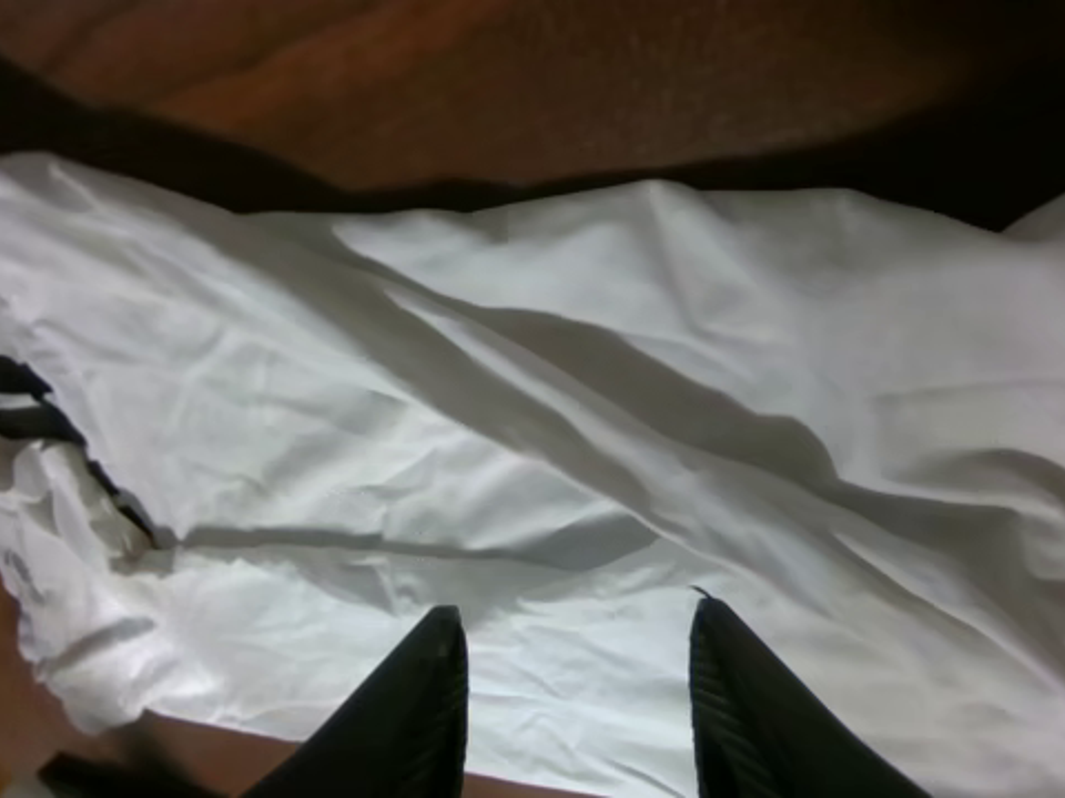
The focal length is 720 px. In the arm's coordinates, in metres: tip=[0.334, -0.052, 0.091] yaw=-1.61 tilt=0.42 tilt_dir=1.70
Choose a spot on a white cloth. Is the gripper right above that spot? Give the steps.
White cloth: at (906, 424)
Where the gripper would land: (743, 359)
Offset right in the image ≈ 0.038 m
Offset up in the image ≈ -0.010 m
Image right, in the arm's axes = (cos(yaw), sin(yaw)) = (cos(-1.61), sin(-1.61)) = (-0.039, -0.999)
Image up, in the arm's axes = (-sin(yaw), cos(yaw)) = (0.999, -0.039)
Move = offset right × image right + offset up × image up = 0.038 × (-0.039, -0.999) + (-0.010) × (0.999, -0.039) = (-0.011, -0.038) m
Target = tip + move = (0.334, -0.052) + (-0.011, -0.038) = (0.323, -0.090) m
Length of the move = √((-0.011)² + (-0.038)²) = 0.040 m
Lined up (within 0.02 m)? 0.040 ≥ 0.02, so no
